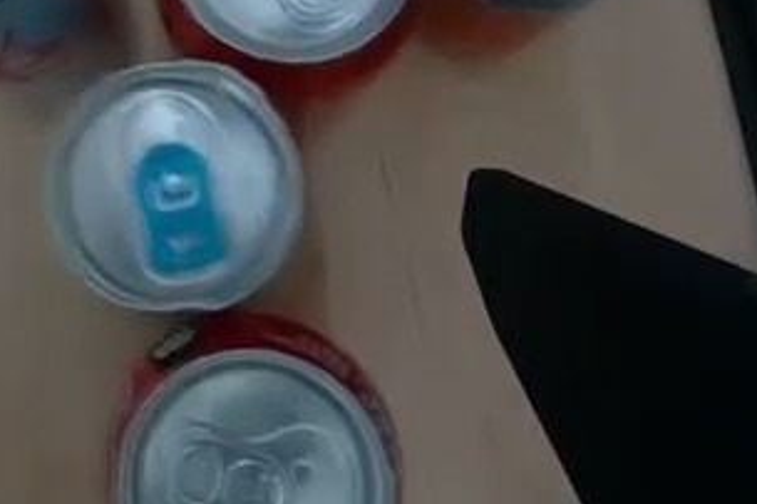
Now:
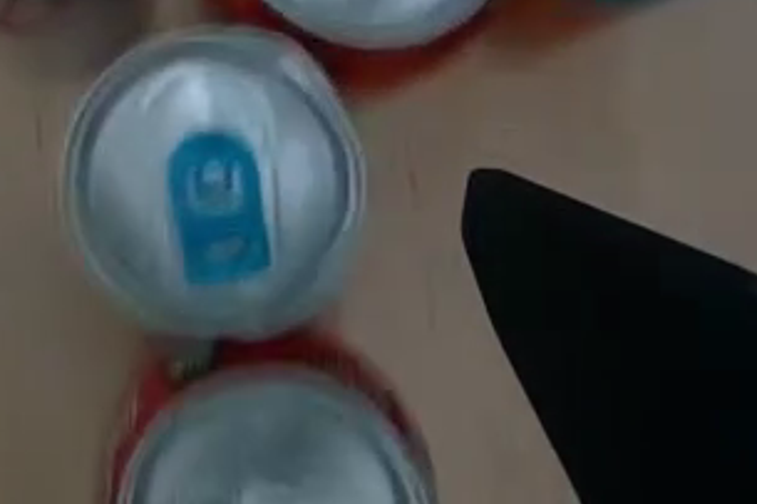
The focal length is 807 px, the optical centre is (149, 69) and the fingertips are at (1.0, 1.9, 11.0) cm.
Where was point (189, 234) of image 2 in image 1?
[155, 231]
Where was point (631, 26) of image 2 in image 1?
[570, 27]
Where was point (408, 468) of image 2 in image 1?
[364, 420]
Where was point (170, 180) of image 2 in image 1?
[136, 188]
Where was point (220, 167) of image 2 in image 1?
[178, 174]
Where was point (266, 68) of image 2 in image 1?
[212, 90]
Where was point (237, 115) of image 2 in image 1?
[189, 130]
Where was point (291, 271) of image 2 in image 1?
[240, 255]
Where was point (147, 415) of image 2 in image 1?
[141, 395]
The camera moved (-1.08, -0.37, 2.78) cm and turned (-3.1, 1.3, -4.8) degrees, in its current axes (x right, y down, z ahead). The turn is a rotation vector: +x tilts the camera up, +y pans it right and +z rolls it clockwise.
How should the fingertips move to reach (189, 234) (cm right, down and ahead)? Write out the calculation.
Match in image 1: (155, 231)
Lens distortion: small
Corrected for the turn = (155, 231) rotated by (3.1, -1.3, 4.8) degrees = (125, 185)
Parallax in x = 125 - 189 = -64 px
Pixels from centre = 125 - 149 = -24 px
Depth = (focal length * move right - pixels from centre * move ahead) / parallax = (807 * (-1.08) - (-24) * 2.78) / (-64) = (-871.56 - (-66.72)) / (-64) = -804.84 / (-64) = 12.6 cm
Right of the camera = (x - centre x) * depth / focal length = (189 - 149) * 12.6 / 807 = 0.6 cm
Down from the camera = (y - centre y) * depth / focal length = (234 - 69) * 12.6 / 807 = 2.6 cm
Offset = (right, down, depth) - fingertips = (0.6, 2.6, 12.6) - (1.0, 1.9, 11.0) = (-0.4, 0.7, 1.6) cm
Would closing now pinch that exact spot? maybe
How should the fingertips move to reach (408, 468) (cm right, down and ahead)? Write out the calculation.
Match in image 1: (364, 420)
Lens distortion: small
Corrected for the turn = (364, 420) rotated by (3.1, -1.3, 4.8) degrees = (313, 383)
Parallax in x = 313 - 408 = -95 px
Pixels from centre = 313 - 149 = 164 px
Depth = (focal length * move right - pixels from centre * move ahead) / parallax = (807 * (-1.08) - 164 * 2.78) / (-95) = (-871.56 - 455.92) / (-95) = -1327.48 / (-95) = 14.0 cm
Right of the camera = (x - centre x) * depth / focal length = (408 - 149) * 14.0 / 807 = 4.5 cm
Down from the camera = (y - centre y) * depth / focal length = (468 - 69) * 14.0 / 807 = 6.9 cm
Offset = (right, down, depth) - fingertips = (4.5, 6.9, 14.0) - (1.0, 1.9, 11.0) = (3.5, 5.0, 3.0) cm
Would closing now pinch that exact spot? no
